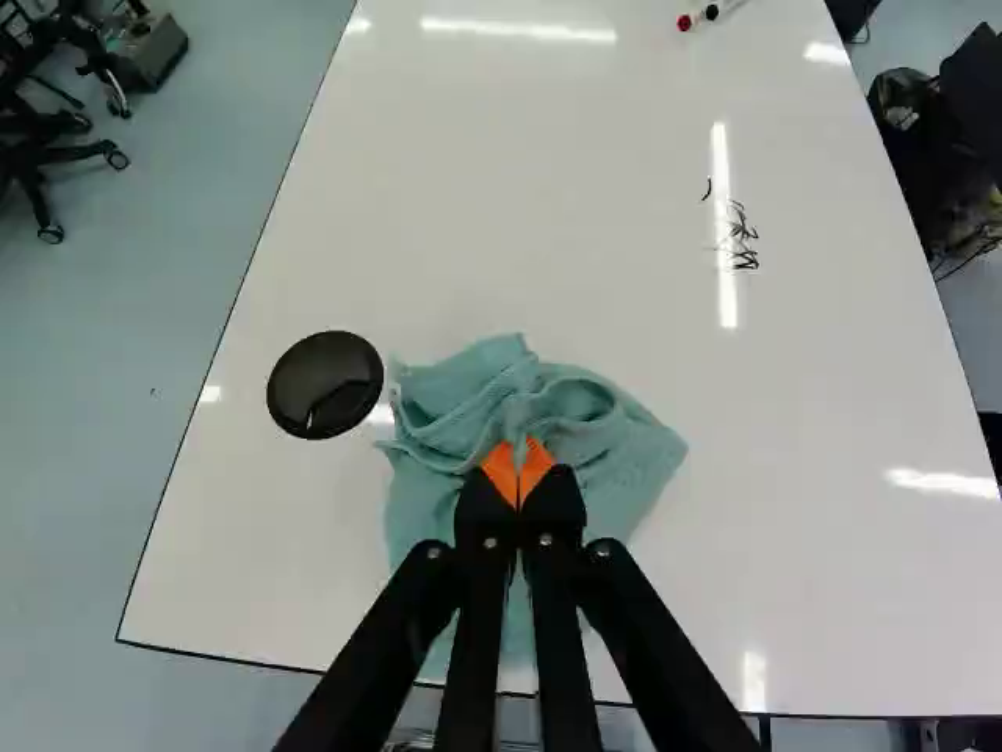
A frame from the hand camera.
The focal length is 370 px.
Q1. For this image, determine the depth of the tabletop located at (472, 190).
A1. It's 35.1 centimeters away.

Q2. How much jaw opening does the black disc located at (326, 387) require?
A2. About 9.1 centimeters, judging by the image.

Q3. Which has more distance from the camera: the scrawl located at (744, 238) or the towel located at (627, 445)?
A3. I think the scrawl.

